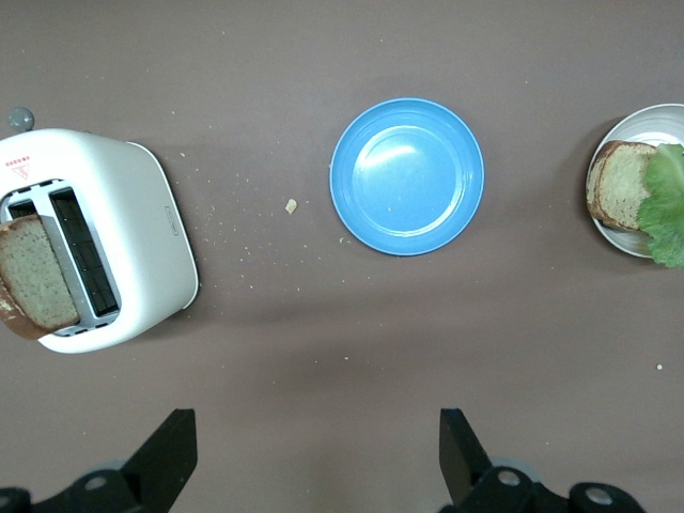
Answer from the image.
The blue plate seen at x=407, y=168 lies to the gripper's right.
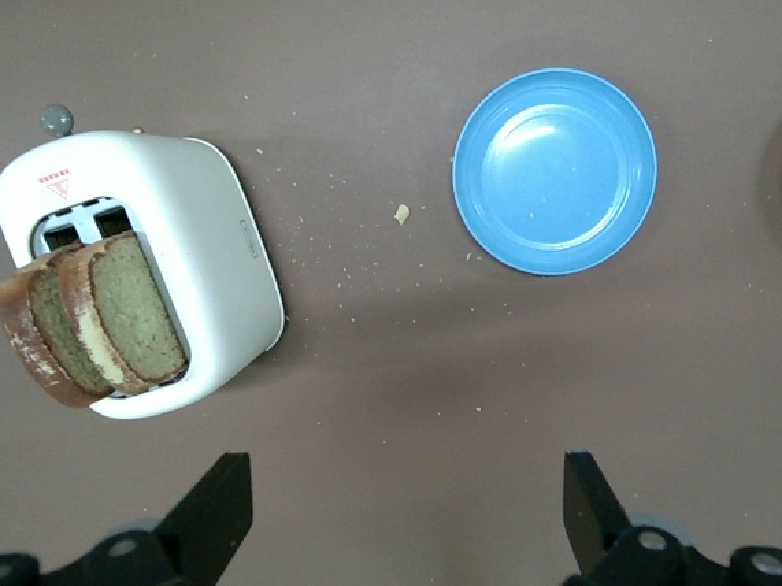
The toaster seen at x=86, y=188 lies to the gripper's left.
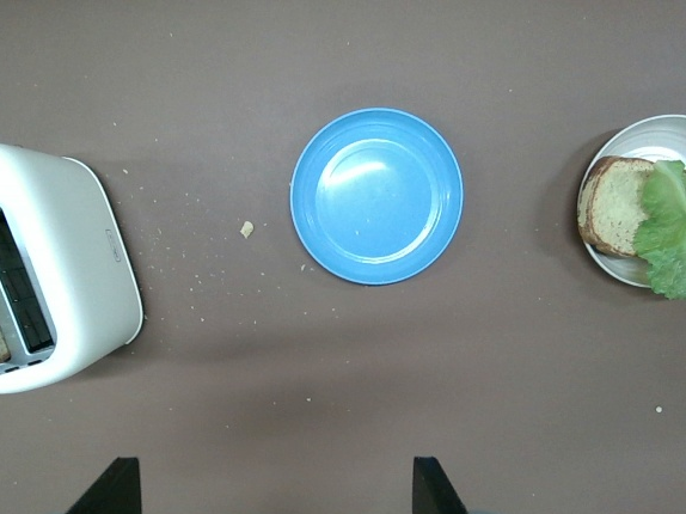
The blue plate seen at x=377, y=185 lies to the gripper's right.
